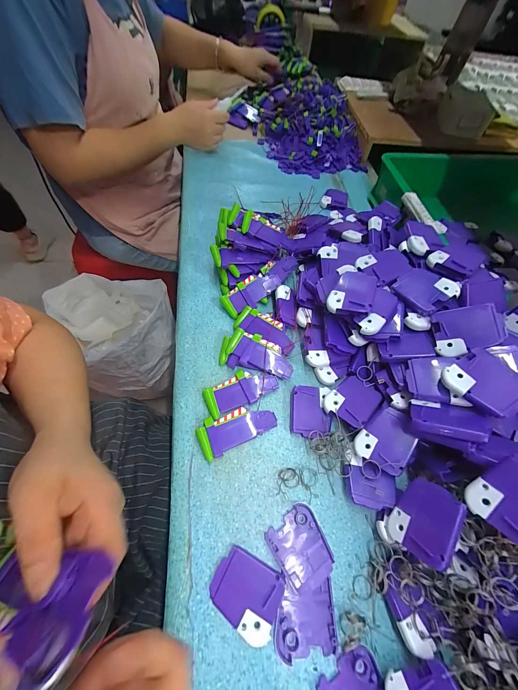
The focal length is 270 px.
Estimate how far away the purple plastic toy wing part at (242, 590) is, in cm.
24.1
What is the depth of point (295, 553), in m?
0.259
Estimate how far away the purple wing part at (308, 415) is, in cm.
32.3
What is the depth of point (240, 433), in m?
0.307
